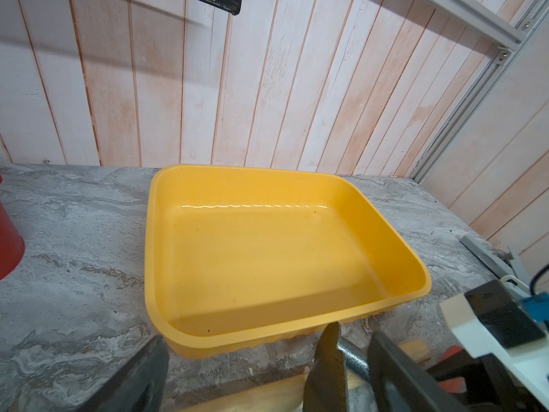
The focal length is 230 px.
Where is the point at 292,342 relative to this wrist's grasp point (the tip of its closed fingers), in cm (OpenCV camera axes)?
(2.3, 9.5, 17.0)

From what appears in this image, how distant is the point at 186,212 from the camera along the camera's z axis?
35.4 cm

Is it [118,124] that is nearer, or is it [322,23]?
[118,124]

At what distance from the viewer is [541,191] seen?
1.870 feet

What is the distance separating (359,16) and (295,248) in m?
0.42

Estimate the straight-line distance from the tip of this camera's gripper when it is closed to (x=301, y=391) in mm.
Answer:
163

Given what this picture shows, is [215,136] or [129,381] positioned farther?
[215,136]

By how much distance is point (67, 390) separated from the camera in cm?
18.1

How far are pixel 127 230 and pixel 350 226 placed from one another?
36.5 centimetres

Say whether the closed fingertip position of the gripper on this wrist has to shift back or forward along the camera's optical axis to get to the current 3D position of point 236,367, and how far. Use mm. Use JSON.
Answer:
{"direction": "forward", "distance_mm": 135}

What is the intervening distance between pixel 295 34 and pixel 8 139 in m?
0.49

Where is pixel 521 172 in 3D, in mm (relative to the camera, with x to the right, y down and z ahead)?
(614, -78, 597)

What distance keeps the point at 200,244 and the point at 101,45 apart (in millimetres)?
301

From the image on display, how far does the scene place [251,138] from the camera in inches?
19.63

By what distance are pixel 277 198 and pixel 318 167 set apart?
9.50 inches

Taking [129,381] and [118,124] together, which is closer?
[129,381]

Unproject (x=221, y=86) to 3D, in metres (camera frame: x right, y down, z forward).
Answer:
(-0.096, -0.202, 0.417)

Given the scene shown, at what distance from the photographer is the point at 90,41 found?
0.32 m

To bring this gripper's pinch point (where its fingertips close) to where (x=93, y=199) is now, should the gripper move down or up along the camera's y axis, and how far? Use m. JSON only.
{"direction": "up", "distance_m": 0.062}

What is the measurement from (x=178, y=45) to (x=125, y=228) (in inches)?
10.76

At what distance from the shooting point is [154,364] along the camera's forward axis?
0.261ft

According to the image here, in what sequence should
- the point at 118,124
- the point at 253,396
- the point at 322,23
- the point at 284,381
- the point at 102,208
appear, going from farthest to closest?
the point at 322,23
the point at 118,124
the point at 102,208
the point at 284,381
the point at 253,396

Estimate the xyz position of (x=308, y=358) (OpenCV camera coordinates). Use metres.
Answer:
(0.038, 0.159, 0.256)

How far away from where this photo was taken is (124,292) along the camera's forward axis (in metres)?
0.25

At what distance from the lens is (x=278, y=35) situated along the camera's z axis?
0.41m

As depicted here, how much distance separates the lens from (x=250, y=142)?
0.50 meters

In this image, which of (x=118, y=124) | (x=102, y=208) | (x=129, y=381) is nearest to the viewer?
(x=129, y=381)
